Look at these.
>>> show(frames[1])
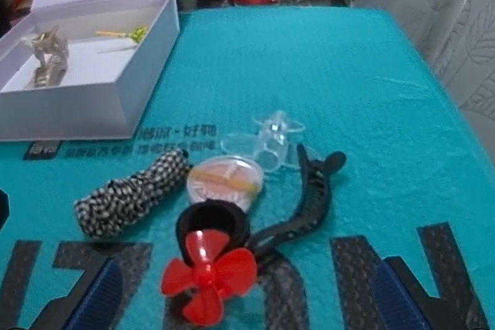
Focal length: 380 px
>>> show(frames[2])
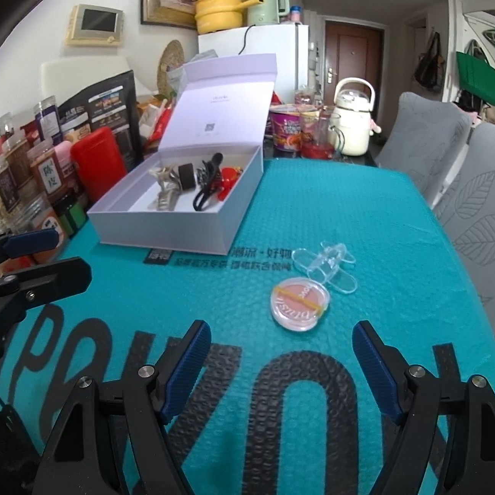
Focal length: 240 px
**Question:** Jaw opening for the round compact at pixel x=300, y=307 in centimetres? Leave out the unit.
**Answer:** 5.1

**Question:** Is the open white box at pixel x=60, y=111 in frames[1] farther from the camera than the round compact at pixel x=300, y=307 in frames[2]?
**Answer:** yes

